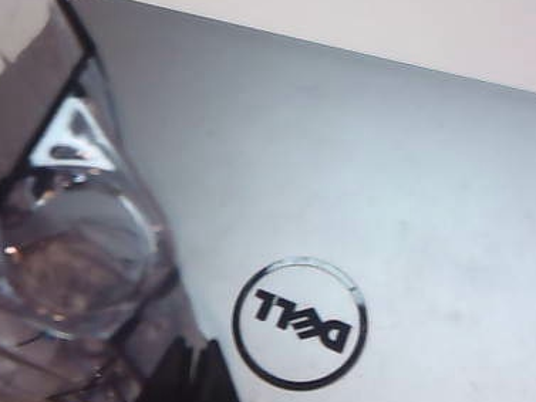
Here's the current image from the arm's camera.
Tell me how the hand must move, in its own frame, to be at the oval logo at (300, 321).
2.0 cm to the right; 7.2 cm down; 7.1 cm forward
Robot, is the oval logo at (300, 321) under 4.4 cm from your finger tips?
no
